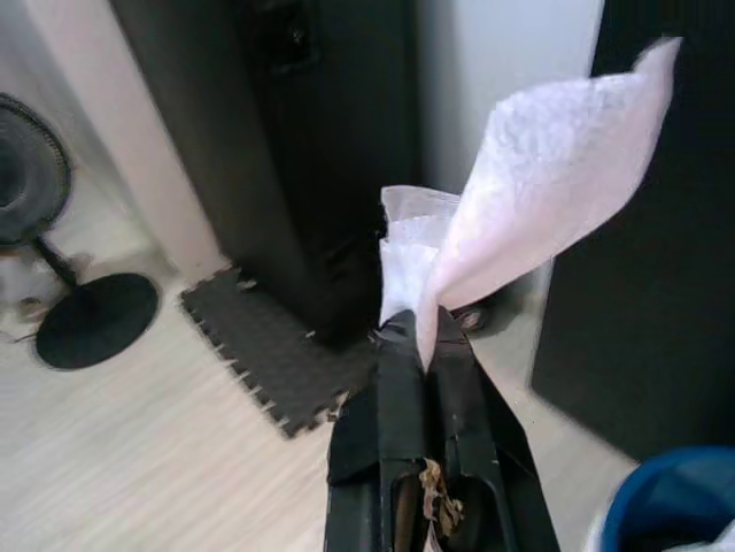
What's the z-distance of the spot at (105,137) from the camera? Measure in centimeters. No need to be exact. Don't use digits.
Ninety-three centimetres.
How far back from the spot at (435,475) is the spot at (246,436) along the optical axis? Measure in centimeters. No need to be exact. Don't use digits.
Eighty-six centimetres.
How far does the camera sit from the spot at (323,263)? Measure in centimeters. No need to be exact. Don't use digits.
Eighty-seven centimetres.
So which is further, the spot at (160,146) or the spot at (75,71)?
The spot at (160,146).
